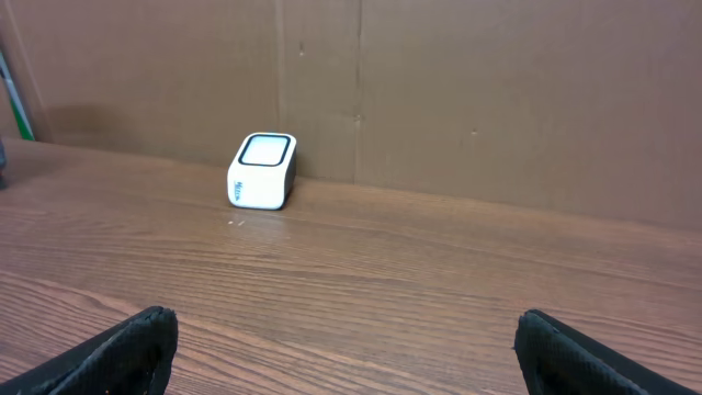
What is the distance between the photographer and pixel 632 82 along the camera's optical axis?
0.480m

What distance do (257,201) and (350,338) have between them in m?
0.286

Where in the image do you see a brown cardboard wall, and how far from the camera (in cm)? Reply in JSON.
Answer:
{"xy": [495, 99], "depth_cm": 53.6}

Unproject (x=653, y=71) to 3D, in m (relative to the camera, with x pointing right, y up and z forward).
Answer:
(0.406, 0.165, 0.468)

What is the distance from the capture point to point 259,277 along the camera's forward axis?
0.404 m

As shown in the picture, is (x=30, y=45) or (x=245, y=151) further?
(x=30, y=45)

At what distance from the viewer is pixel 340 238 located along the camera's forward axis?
482mm

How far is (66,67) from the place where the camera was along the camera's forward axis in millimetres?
756

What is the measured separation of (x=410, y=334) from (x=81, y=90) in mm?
853

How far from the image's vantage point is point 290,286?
0.389 meters

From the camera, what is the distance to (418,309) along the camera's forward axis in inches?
14.28

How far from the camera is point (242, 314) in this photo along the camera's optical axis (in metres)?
0.350

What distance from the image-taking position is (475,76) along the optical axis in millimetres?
531

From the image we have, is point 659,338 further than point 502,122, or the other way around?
point 502,122

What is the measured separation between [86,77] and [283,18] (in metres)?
0.484

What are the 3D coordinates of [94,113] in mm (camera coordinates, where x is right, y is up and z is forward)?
(-561, 183, 782)

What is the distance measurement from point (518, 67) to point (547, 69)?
0.130ft
